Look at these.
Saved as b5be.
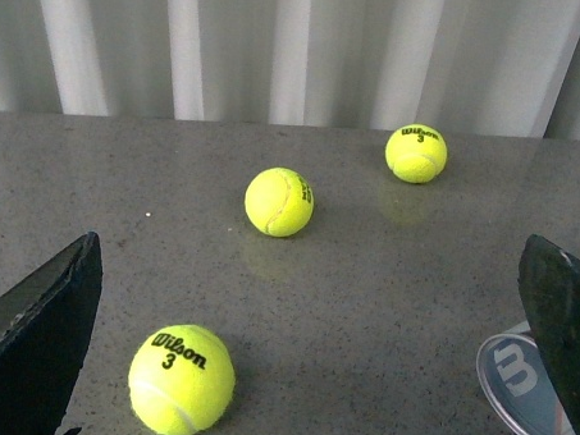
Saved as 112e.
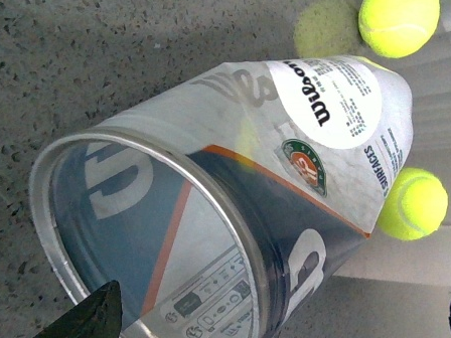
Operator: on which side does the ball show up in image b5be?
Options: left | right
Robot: left
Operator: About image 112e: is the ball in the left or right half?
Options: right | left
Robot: right
